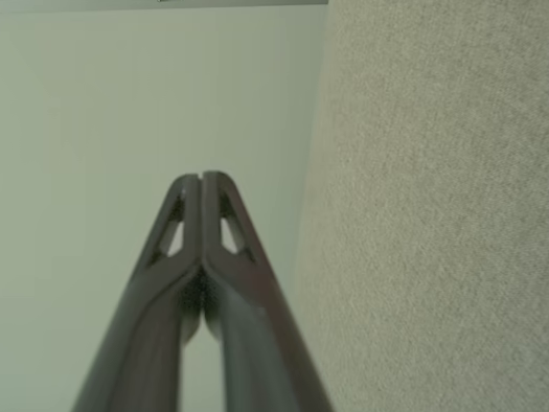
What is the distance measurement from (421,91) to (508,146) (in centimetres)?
6.4

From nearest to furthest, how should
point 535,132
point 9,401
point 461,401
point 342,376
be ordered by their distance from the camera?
point 535,132, point 461,401, point 342,376, point 9,401

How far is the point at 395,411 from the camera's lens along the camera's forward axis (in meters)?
0.314

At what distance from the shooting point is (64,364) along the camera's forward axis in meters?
1.038

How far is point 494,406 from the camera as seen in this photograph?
23.0cm

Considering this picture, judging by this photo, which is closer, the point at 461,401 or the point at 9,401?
the point at 461,401

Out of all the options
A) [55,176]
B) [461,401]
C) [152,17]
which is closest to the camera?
[461,401]

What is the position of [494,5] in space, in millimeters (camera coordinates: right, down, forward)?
(83, -76, 203)

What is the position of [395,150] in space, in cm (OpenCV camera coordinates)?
(6.4, -3.1, 28.8)

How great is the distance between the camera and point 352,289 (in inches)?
14.46

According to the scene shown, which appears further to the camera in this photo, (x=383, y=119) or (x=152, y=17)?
(x=152, y=17)

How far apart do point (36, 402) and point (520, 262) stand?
113.2 cm

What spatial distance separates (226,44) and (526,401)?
62.4 cm

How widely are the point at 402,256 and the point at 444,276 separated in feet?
0.129

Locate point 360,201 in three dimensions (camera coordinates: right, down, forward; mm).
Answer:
(53, -4, 344)

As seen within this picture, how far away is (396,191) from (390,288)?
56mm

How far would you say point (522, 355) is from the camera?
0.210 m

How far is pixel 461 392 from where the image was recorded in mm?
251

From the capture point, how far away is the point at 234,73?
2.490 ft

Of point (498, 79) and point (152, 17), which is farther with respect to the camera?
point (152, 17)

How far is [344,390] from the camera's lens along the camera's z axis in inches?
15.71

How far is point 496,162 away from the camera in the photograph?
0.697 ft

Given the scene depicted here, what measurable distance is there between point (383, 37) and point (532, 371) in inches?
7.05
